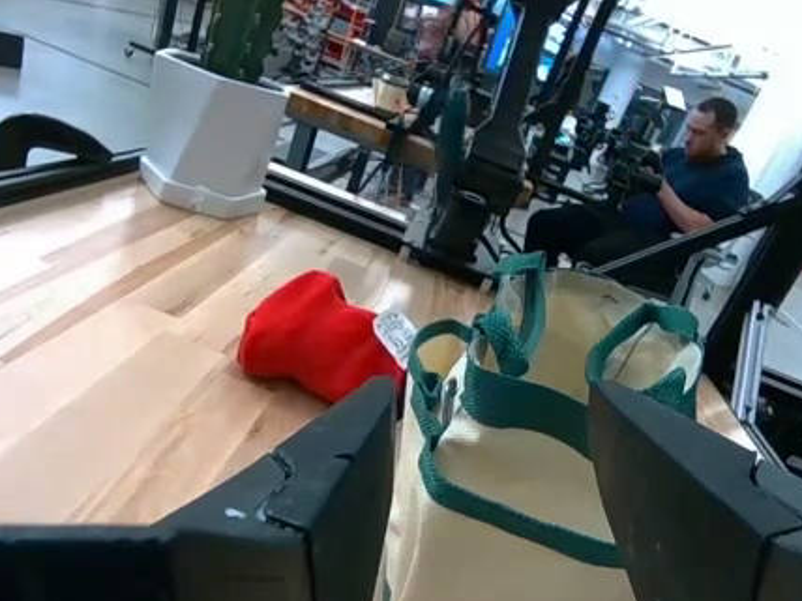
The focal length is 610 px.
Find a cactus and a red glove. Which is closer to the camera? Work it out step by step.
Cactus: pixel (237, 34), depth: about 59.5 cm
Red glove: pixel (311, 343), depth: about 39.6 cm
Compare the depths: 39.6 < 59.5
Closer: red glove
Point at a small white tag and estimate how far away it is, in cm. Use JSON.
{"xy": [394, 330], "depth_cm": 39.0}
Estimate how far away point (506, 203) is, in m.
0.729
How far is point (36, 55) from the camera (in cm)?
385.4
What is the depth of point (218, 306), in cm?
48.2
